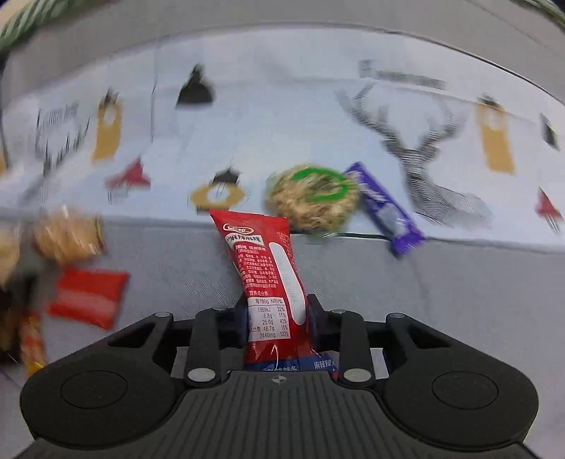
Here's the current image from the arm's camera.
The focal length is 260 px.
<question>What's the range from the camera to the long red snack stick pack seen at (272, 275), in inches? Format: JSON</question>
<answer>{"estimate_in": 5.4}</answer>
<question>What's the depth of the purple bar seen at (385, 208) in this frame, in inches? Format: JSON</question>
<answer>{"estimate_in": 9.2}</answer>
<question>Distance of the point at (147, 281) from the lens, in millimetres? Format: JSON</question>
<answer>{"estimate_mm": 195}</answer>
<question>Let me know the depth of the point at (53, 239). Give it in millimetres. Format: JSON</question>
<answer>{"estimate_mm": 180}</answer>
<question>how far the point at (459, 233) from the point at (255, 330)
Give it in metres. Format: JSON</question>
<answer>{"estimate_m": 0.231}</answer>
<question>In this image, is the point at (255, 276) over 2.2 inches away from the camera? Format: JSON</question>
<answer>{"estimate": true}</answer>
